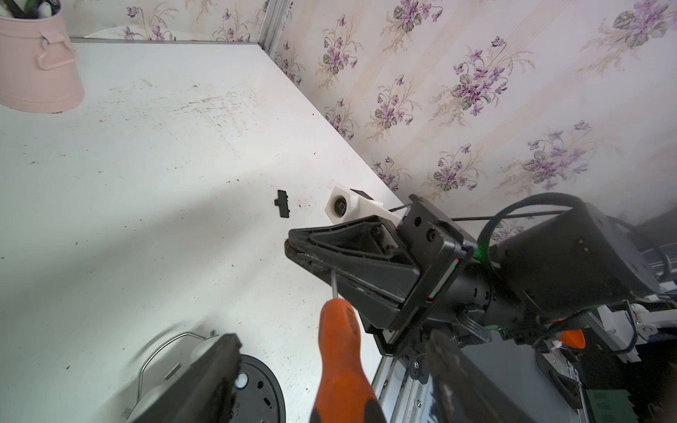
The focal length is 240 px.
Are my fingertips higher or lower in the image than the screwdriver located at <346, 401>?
higher

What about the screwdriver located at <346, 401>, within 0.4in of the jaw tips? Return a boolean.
false

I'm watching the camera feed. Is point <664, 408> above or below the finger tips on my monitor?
below

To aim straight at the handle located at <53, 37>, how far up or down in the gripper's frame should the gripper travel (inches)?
5.1in up

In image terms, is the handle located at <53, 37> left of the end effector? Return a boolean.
true

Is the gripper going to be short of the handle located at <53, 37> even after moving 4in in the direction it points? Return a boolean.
true

